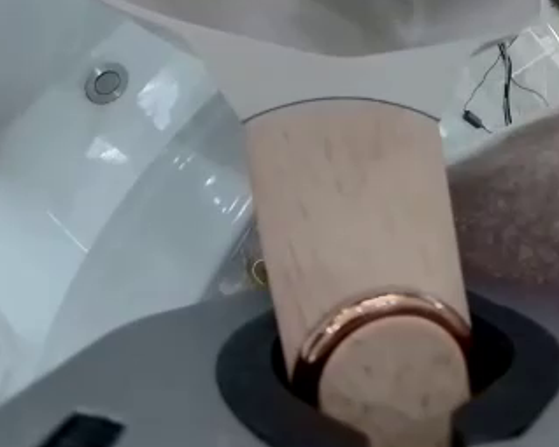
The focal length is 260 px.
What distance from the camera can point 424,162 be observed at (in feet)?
0.198

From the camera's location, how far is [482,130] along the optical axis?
1.144 meters

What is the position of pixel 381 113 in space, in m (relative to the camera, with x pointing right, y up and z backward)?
(0.025, 0.028, -0.060)

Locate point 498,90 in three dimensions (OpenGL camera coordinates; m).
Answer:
(1.412, 0.824, -1.174)

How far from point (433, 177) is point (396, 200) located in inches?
0.48

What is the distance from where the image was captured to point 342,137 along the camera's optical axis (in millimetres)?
64

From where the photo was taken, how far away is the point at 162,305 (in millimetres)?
164

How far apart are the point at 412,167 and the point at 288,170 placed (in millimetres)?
32

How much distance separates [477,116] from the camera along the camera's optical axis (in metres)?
1.140

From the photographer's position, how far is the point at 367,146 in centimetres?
6.3

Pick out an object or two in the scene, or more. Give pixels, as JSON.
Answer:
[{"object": "copper ring", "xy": [382, 304]}]

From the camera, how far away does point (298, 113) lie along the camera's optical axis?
0.067m

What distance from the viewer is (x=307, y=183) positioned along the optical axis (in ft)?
0.221
